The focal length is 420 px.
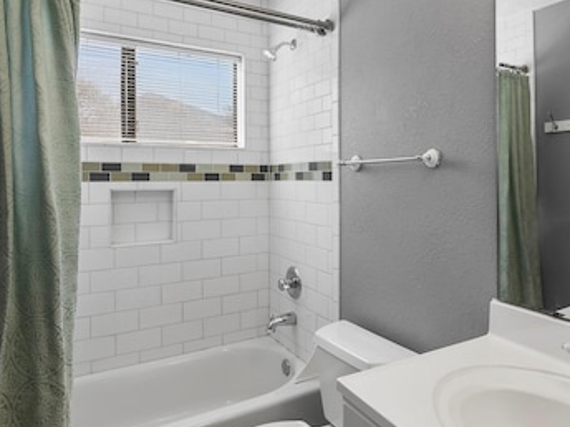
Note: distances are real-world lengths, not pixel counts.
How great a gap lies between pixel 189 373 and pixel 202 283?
0.49m

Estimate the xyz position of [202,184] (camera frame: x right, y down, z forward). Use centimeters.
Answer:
(-46, -18, 254)

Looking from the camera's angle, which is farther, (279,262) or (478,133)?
(279,262)

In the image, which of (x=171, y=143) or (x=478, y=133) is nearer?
(x=478, y=133)

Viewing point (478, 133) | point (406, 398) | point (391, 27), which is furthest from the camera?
point (391, 27)

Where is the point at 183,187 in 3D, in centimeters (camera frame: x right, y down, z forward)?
(-56, -16, 249)

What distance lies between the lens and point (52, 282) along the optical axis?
1.41 meters

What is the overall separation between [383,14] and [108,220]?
5.66 ft

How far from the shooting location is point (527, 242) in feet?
3.72

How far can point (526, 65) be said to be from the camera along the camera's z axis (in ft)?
3.59

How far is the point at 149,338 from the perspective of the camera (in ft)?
8.17

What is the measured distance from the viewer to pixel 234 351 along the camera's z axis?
8.61ft

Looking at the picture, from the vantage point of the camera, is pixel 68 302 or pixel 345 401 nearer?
pixel 345 401

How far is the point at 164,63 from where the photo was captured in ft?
8.16

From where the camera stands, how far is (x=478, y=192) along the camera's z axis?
128cm

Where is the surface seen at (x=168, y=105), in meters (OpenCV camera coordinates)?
(-0.66, -0.64, 2.51)

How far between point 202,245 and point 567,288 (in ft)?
6.38

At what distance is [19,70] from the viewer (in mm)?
1427

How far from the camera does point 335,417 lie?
1.74m

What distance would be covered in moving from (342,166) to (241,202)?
0.86 metres

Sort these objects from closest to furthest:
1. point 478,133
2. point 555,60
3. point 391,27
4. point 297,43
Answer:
point 555,60
point 478,133
point 391,27
point 297,43

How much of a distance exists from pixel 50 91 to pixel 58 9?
291mm

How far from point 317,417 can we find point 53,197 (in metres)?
1.42
